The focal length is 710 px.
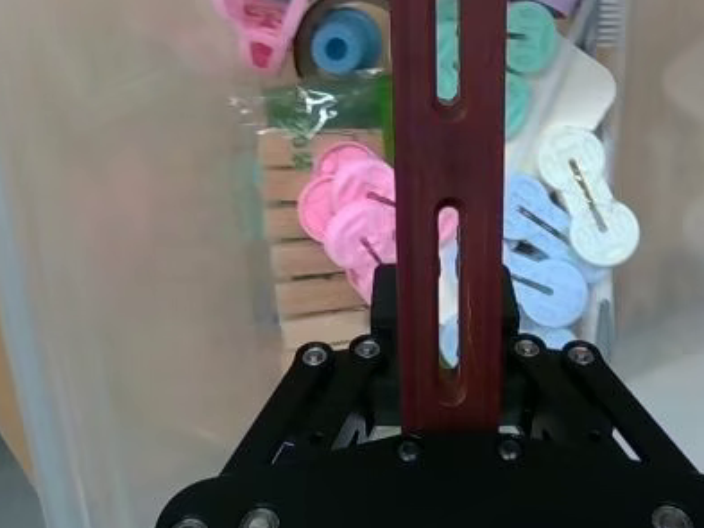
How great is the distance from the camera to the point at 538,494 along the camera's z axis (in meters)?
0.11

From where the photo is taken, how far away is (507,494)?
114mm

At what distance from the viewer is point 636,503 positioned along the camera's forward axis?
0.365ft

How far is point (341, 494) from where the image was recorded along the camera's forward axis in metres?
0.12

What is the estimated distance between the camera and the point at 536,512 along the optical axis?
11.1cm

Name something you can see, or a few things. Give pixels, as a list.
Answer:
- basket [40,140]
- bar [448,51]

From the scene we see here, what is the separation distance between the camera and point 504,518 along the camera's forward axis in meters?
0.11

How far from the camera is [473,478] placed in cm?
11.8

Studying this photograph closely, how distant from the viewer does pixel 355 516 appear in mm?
113
